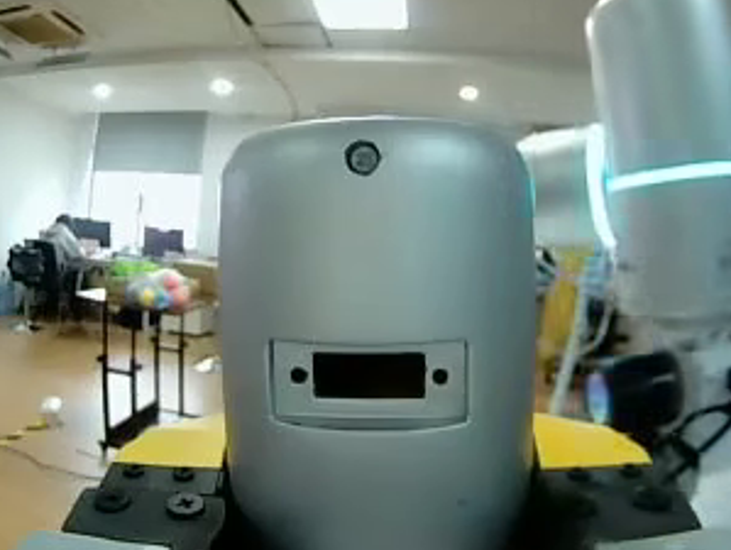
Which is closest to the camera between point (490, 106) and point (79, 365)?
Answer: Point (79, 365)
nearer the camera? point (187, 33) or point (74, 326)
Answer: Point (187, 33)
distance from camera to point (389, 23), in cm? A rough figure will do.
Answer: 331 cm
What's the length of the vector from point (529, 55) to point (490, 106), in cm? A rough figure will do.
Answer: 108 cm
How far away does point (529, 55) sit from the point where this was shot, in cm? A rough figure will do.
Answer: 369 cm
